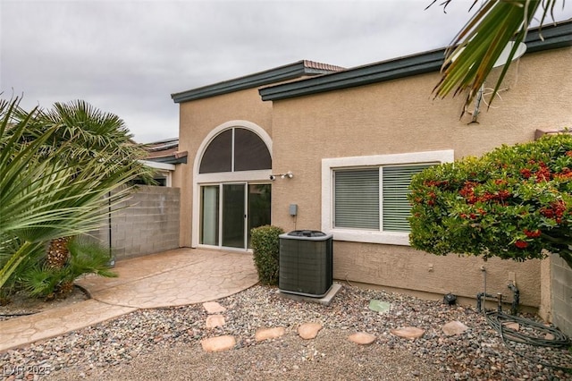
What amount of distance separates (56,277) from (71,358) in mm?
2890

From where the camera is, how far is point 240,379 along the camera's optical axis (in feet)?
12.5

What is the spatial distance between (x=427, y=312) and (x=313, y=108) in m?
5.95

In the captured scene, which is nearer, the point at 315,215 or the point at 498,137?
the point at 498,137

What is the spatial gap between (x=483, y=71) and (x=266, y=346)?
477 cm

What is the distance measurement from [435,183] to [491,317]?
2.78 metres

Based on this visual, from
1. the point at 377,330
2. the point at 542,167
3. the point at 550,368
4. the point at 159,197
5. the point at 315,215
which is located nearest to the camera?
the point at 542,167

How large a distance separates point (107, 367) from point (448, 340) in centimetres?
553

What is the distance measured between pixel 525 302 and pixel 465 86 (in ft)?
18.8

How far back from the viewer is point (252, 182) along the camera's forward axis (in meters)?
11.6

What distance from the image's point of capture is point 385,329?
17.4ft

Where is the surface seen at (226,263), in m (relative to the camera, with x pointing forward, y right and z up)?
(10.12, -2.17, -2.66)

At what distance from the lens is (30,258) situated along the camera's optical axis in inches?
229

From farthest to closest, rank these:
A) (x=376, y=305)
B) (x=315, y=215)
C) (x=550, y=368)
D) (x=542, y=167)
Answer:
(x=315, y=215)
(x=376, y=305)
(x=550, y=368)
(x=542, y=167)

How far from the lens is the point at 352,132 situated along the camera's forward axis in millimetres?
7574

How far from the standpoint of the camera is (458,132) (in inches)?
253

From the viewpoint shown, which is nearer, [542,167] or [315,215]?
[542,167]

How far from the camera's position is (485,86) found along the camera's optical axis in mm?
6285

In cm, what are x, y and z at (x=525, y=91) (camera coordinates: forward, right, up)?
(588, 508, 209)

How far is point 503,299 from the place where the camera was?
5953 millimetres

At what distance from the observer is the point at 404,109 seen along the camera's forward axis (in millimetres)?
6938

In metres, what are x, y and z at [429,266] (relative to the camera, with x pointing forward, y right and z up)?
(6.66, 3.44, -1.83)

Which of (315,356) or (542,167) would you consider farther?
(315,356)
